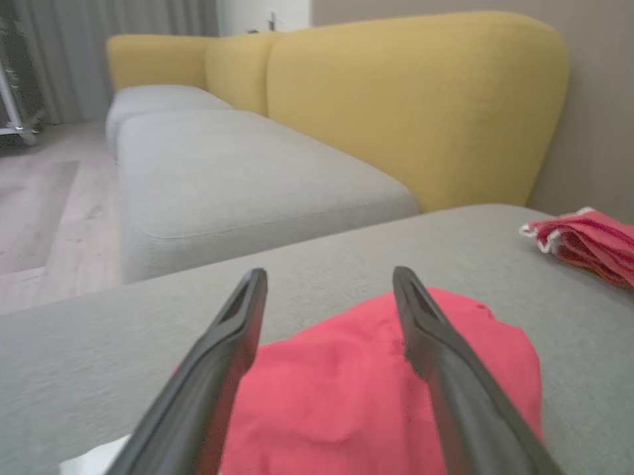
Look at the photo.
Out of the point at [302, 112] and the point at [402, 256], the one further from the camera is the point at [302, 112].
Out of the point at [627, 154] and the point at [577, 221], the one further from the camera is the point at [627, 154].
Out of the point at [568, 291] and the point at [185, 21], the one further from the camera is the point at [185, 21].
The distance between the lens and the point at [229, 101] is 196.0 centimeters.
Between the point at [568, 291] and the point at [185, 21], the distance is 359.3 centimeters.
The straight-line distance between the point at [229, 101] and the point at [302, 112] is 94.6 centimeters.
